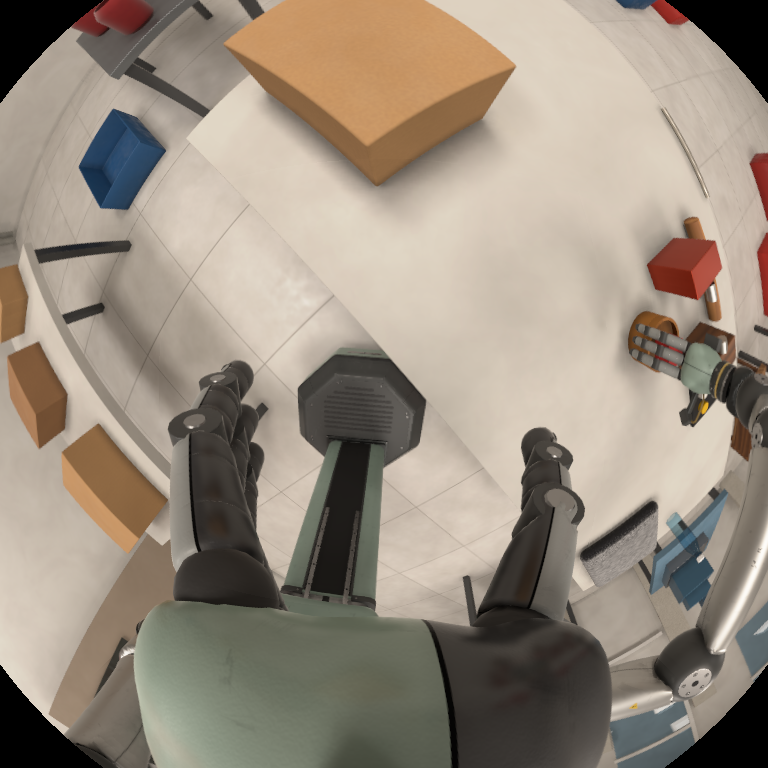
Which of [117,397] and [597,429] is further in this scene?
[117,397]

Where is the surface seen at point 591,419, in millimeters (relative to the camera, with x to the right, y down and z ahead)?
(439, 75, 494)

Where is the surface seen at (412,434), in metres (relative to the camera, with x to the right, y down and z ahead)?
(0.115, 0.203, 1.138)

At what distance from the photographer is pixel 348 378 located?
1.048m

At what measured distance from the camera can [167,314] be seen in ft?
3.985

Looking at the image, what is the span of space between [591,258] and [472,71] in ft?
1.176

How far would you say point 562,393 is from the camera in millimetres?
473

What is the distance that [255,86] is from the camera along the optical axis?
26.8 cm

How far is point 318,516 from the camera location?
2.500ft

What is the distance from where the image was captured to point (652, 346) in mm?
319

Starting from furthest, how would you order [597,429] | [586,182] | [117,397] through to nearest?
[117,397]
[597,429]
[586,182]

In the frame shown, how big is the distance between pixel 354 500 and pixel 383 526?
105.7 centimetres

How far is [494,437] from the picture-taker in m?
0.514

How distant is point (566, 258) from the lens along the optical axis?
0.379 meters

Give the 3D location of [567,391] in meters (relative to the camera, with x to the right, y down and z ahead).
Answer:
(0.351, 0.014, 0.471)

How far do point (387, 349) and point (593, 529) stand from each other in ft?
2.778

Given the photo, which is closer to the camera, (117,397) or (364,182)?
(364,182)

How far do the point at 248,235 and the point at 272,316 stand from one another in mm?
401

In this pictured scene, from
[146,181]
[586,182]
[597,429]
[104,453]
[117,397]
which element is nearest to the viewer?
[586,182]

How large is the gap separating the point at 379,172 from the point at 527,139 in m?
0.269

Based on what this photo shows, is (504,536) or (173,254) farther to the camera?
(504,536)

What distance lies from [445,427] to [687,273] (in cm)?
123.4

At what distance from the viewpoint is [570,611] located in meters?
1.736
